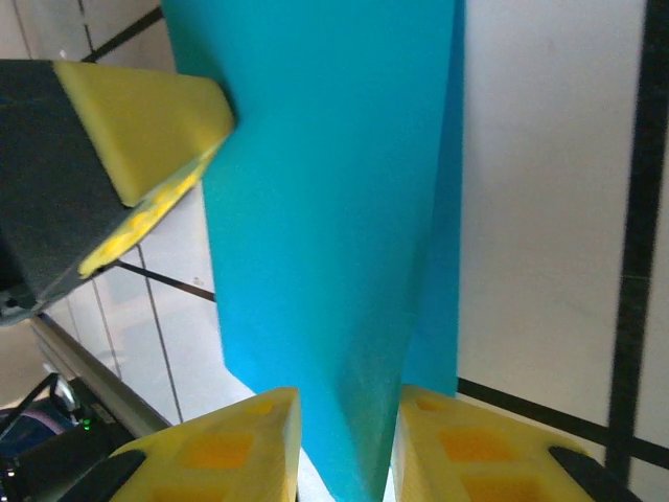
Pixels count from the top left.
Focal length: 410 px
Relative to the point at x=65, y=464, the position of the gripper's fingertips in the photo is higher.
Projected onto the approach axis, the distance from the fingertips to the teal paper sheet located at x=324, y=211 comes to 3.0 cm.
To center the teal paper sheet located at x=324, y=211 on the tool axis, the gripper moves 0.5 cm to the left and 3.6 cm up.
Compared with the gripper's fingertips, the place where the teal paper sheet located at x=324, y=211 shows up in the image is higher.
